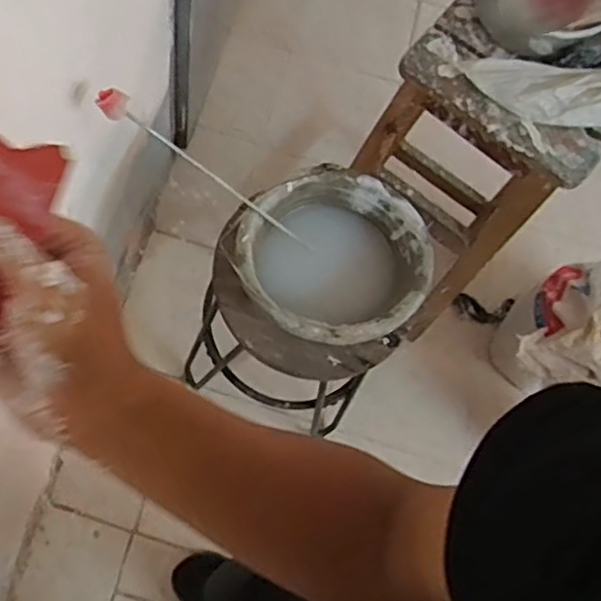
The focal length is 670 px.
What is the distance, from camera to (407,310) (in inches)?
34.17

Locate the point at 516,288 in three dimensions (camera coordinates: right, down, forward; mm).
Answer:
(476, -32, 1538)

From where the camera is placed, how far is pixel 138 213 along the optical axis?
1.354 m

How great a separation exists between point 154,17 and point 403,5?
987mm

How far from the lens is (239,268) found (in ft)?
2.759

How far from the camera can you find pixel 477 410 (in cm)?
145.4

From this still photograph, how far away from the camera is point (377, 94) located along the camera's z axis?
1589mm

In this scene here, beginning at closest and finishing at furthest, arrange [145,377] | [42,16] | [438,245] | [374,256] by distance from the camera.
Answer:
[145,377]
[42,16]
[374,256]
[438,245]

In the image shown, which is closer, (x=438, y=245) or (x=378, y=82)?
(x=438, y=245)

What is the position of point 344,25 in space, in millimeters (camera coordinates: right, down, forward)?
(116, -708, 1675)

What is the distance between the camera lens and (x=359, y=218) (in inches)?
37.65

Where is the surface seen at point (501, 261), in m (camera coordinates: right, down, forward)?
(0.443, -0.092, 1.533)

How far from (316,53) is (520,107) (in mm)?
863

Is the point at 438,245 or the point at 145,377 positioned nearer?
the point at 145,377

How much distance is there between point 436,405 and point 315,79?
0.799 metres

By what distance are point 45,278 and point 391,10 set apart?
65.90 inches

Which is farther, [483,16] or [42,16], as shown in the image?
[483,16]

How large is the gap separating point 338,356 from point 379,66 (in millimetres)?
908

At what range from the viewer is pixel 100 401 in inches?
11.24

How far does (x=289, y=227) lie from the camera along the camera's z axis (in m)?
0.939

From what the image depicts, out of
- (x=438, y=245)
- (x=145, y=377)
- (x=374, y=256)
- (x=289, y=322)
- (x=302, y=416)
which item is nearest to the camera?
(x=145, y=377)

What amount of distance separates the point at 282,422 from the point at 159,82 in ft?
2.299

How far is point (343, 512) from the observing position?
0.384 meters
